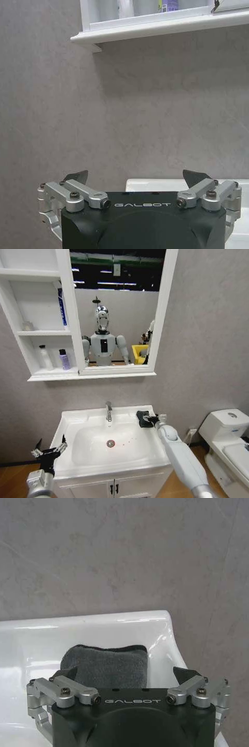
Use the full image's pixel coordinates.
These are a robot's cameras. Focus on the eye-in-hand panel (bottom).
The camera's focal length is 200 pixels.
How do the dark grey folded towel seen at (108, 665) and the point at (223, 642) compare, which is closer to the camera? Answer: The dark grey folded towel seen at (108, 665) is nearer the lens.
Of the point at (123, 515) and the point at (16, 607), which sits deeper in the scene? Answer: That would be the point at (16, 607).
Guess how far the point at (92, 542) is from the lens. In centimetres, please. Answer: The camera is 25.4 cm from the point at (92, 542).
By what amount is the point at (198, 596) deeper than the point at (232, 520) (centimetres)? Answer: Roughly 5.2 cm farther from the camera.
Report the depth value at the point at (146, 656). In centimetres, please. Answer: Somewhere near 27.2 cm.
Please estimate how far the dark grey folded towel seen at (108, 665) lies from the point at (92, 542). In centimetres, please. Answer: It comes to 15.4 cm.
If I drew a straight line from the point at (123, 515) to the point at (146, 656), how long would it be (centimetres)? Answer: About 17.9 cm, straight-line.
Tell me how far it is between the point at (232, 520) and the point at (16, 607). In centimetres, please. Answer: My estimate is 31.2 cm.
